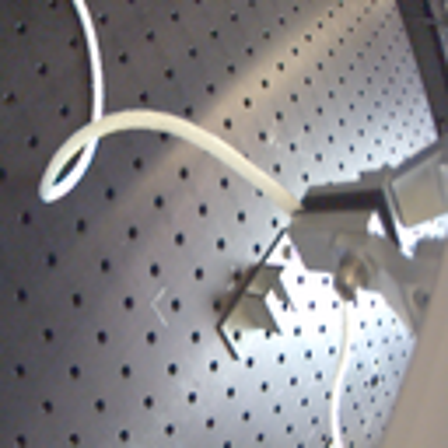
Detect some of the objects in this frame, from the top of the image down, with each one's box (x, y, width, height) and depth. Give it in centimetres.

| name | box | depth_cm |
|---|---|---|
| white cable | [46, 0, 59, 203] | 21.2 |
| metal bracket | [217, 234, 77, 123] | 28.0 |

